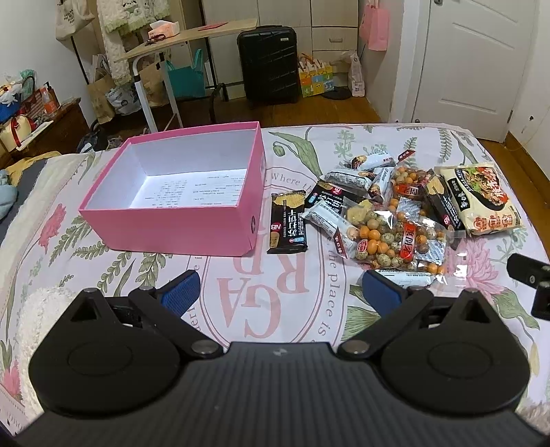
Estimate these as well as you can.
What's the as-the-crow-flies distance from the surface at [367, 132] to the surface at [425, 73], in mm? 959
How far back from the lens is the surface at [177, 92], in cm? 138.7
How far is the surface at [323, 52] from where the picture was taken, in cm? 158.0
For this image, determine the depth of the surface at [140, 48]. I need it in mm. 836
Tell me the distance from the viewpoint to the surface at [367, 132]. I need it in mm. 584
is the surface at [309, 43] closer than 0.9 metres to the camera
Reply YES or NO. NO
